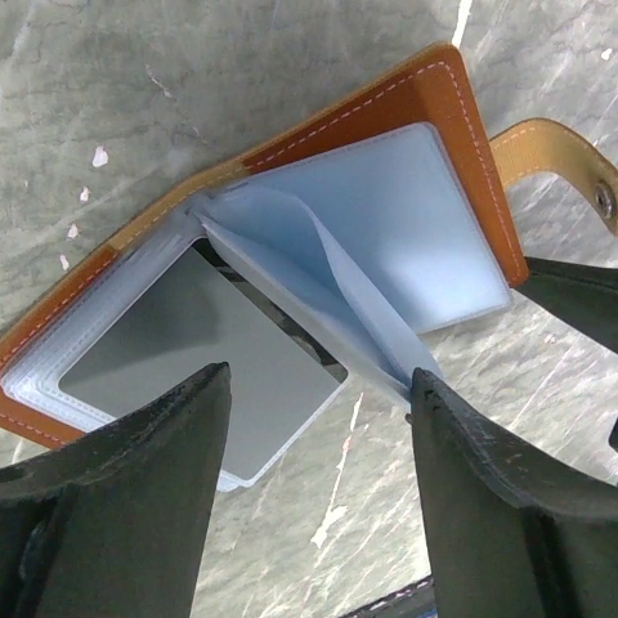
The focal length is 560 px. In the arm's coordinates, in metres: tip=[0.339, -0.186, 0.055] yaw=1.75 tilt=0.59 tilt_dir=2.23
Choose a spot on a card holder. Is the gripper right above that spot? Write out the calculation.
Card holder: at (442, 116)
Going straight down, the gripper lands at: (276, 323)
Offset right in the picture ≈ 0.039 m
Offset up in the picture ≈ 0.061 m
Picture right, in the arm's axes = (cos(yaw), sin(yaw)) = (cos(1.75), sin(1.75)) = (-0.178, 0.984)
Picture up, in the arm's axes = (-sin(yaw), cos(yaw)) = (-0.984, -0.178)
Move = offset right · picture right + offset up · picture up = 0.039 · (-0.178, 0.984) + 0.061 · (-0.984, -0.178) = (-0.067, 0.028) m
Goal = tip + move = (0.339, -0.186) + (-0.067, 0.028) = (0.272, -0.158) m
Distance to move = √((-0.067)² + 0.028²) = 0.073 m
Lined up (within 0.02 m)? 0.073 ≥ 0.02, so no
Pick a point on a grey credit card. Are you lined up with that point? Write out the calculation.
Grey credit card: at (197, 341)
Going straight down, the gripper lands at: (276, 323)
Offset right in the picture ≈ -0.023 m
Offset up in the picture ≈ 0.001 m
Picture right, in the arm's axes = (cos(yaw), sin(yaw)) = (cos(1.75), sin(1.75)) = (-0.178, 0.984)
Picture up, in the arm's axes = (-sin(yaw), cos(yaw)) = (-0.984, -0.178)
Move = offset right · picture right + offset up · picture up = -0.023 · (-0.178, 0.984) + 0.001 · (-0.984, -0.178) = (0.003, -0.023) m
Goal = tip + move = (0.339, -0.186) + (0.003, -0.023) = (0.342, -0.209) m
Distance to move = √(0.003² + (-0.023)²) = 0.023 m
Lined up (within 0.02 m)? 0.023 ≥ 0.02, so no
